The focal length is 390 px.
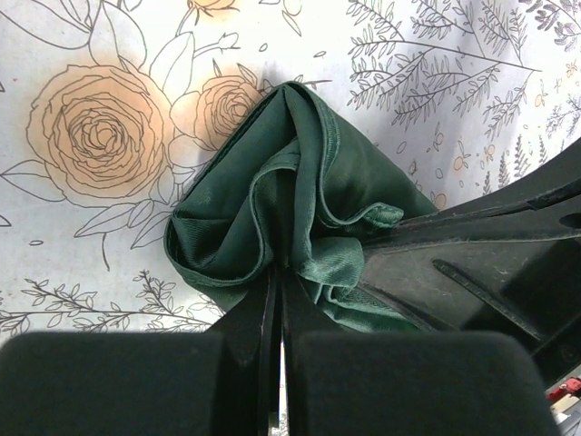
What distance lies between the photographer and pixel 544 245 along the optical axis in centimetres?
13.6

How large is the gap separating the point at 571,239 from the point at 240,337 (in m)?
0.119

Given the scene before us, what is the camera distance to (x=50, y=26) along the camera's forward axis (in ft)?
0.319

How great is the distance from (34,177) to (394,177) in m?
0.125

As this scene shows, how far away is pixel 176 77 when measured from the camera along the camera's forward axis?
119 millimetres

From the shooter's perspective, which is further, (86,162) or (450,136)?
(450,136)

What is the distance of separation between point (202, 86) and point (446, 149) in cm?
14.2

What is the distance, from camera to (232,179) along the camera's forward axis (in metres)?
0.135

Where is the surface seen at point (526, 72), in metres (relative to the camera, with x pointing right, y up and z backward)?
(0.143, 0.089, -0.238)

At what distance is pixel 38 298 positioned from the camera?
0.374ft

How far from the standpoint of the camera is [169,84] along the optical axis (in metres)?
0.118

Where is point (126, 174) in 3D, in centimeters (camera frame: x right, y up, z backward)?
(-5.0, 1.3, -11.9)

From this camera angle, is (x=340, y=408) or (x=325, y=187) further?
(x=325, y=187)

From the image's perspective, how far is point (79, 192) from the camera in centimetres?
11.2

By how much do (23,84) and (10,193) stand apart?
2.9 centimetres

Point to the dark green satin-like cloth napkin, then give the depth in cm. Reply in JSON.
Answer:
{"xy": [243, 228], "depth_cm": 12.7}

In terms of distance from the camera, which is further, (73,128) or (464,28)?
(464,28)

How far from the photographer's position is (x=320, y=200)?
127 millimetres
